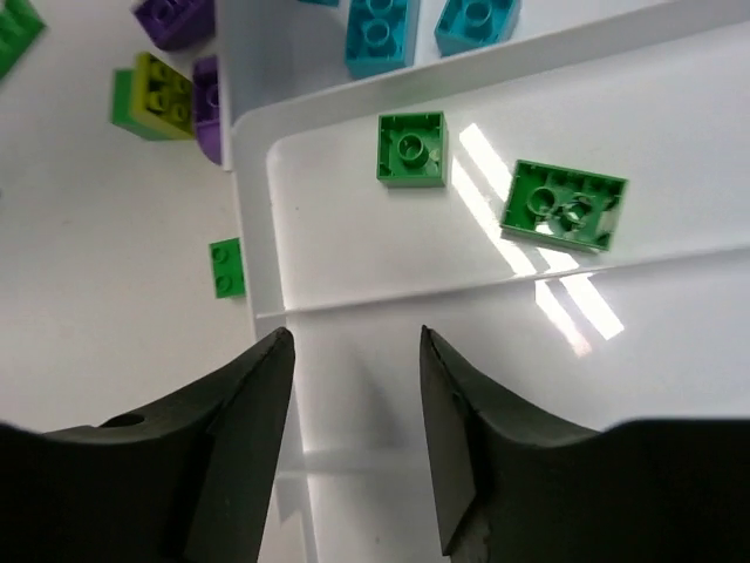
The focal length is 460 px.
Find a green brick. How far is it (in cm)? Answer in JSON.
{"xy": [225, 252], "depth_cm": 25.2}
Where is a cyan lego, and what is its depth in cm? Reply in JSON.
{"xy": [470, 24], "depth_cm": 22.0}
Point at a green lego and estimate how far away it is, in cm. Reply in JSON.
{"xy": [560, 205], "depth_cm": 20.6}
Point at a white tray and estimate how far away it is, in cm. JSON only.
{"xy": [355, 263], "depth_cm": 25.0}
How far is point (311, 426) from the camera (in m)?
0.26
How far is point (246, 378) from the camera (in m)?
0.10
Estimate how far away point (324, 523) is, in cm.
25.3
